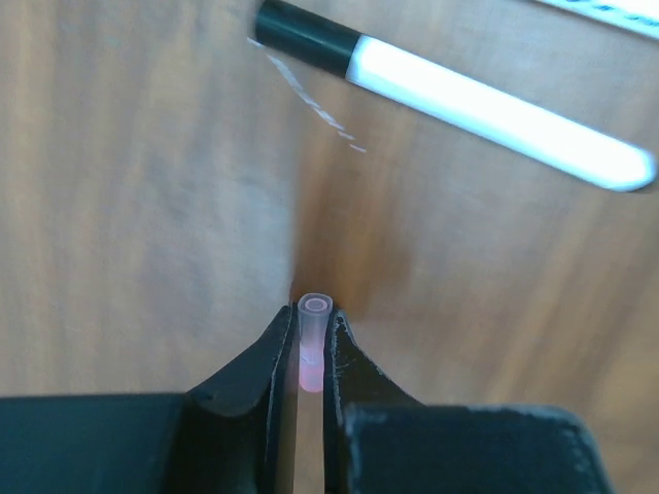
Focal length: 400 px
Prompt: What is the distance between the camera and the small translucent pink pen cap at 314,355?
Response: Approx. 14 cm

Prompt: In terms of distance from the camera, does the spot at 506,368 exceed the spot at 556,460?
Response: Yes

Prompt: How far away does the spot at 462,200 sit from the point where this was shot?
Response: Approx. 13 cm

Prompt: At what distance from the camera does the spot at 566,64 appear?
Response: Approx. 11 cm

Prompt: Would you say the spot at 506,195 lies more than 30 cm from where the camera is?
Response: No

